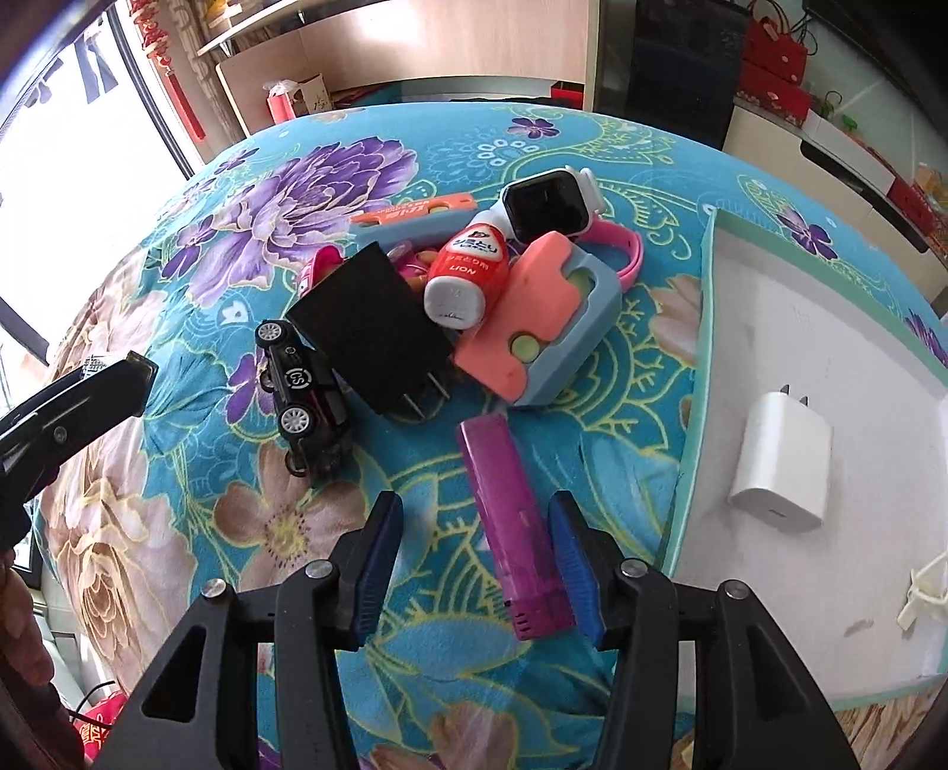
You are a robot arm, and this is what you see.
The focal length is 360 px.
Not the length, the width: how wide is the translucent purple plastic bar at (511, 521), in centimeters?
1.9 centimeters.
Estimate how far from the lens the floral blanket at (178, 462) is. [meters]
0.138 meters.
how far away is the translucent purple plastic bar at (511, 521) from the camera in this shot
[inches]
4.4 inches.
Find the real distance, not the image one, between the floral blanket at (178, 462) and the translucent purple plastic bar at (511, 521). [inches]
6.4 inches.
